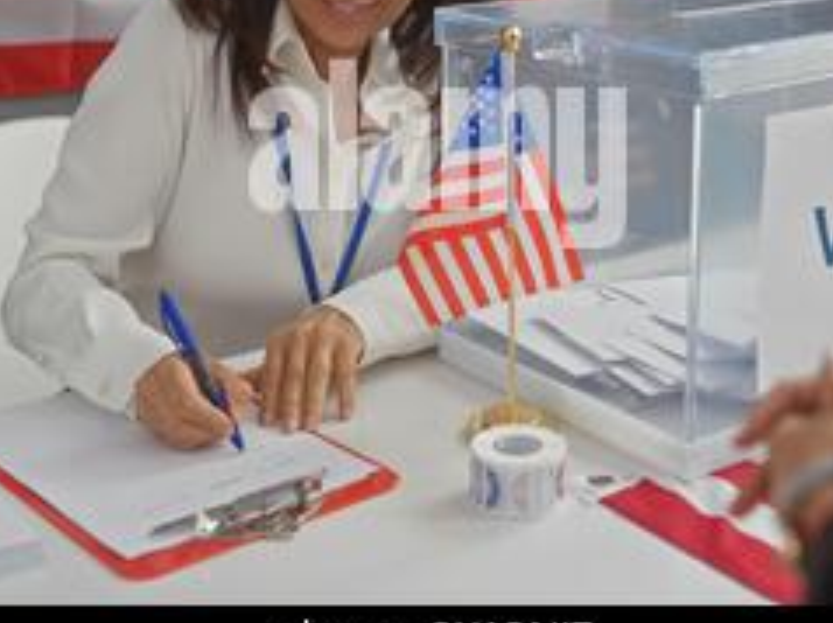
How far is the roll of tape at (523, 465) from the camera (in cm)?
100.3
